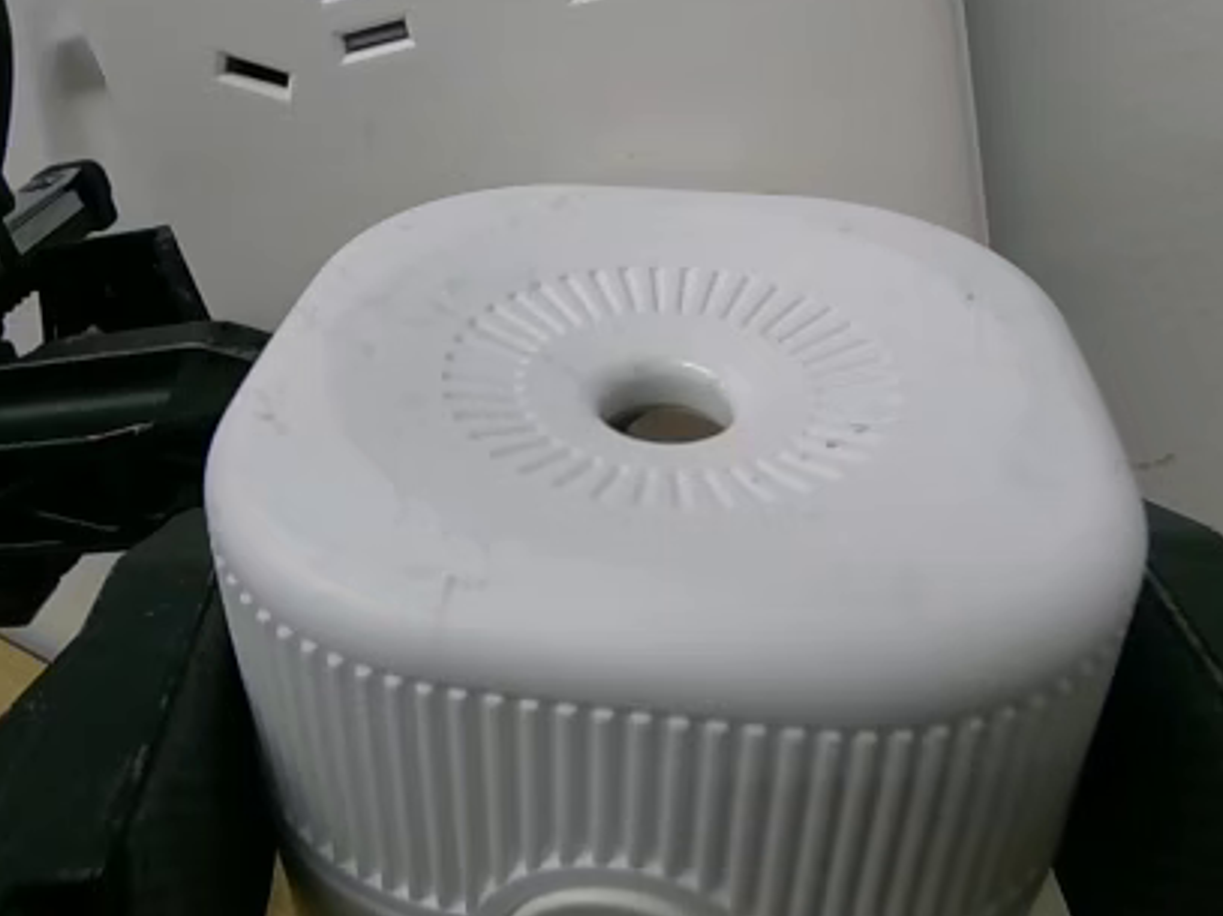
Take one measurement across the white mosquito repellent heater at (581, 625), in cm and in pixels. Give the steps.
Actual size ≈ 5.0 cm
Endpoints: (222, 574), (1102, 700)
Apparent size = sqrt((1102 - 222)^2 + (700 - 574)^2) = 889 px
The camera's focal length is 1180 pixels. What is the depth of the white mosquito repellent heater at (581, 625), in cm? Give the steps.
Depth = focal length * actual size / apparent size = 1180 * 5.0 / 889 = 6.6 cm
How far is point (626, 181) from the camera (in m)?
0.12
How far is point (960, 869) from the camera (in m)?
0.07
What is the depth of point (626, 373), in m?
0.08
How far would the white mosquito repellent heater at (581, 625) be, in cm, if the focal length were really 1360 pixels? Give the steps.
Depth = focal length * actual size / apparent size = 1360 * 5.0 / 889 = 7.6 cm
